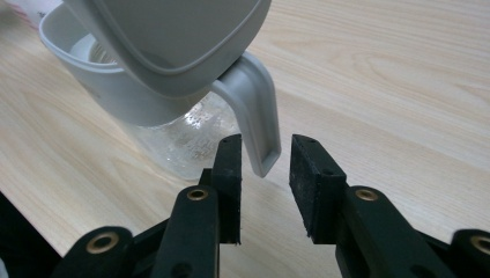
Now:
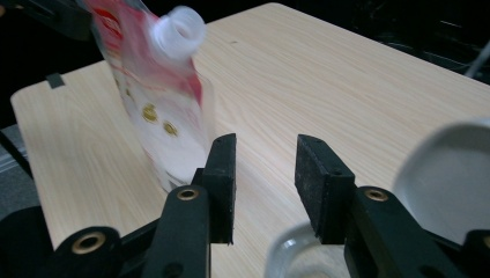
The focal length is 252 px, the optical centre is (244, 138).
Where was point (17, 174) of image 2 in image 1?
out of view
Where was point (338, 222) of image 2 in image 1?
on the gripper
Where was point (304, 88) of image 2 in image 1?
out of view
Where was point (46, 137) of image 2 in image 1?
out of view
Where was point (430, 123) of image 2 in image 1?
out of view
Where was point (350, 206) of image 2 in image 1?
on the gripper
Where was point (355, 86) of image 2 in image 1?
out of view
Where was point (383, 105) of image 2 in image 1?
out of view
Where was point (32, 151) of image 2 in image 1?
out of view
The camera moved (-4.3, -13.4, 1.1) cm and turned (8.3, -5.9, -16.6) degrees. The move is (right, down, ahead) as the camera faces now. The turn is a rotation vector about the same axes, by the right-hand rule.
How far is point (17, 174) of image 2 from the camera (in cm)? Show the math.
Match in image 1: out of view, so can't triangulate
Estimated depth ≈ 101.2 cm
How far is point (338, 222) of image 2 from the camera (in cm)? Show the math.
Match in image 1: it moves with the camera, so can't triangulate
Estimated depth ≈ 7.7 cm
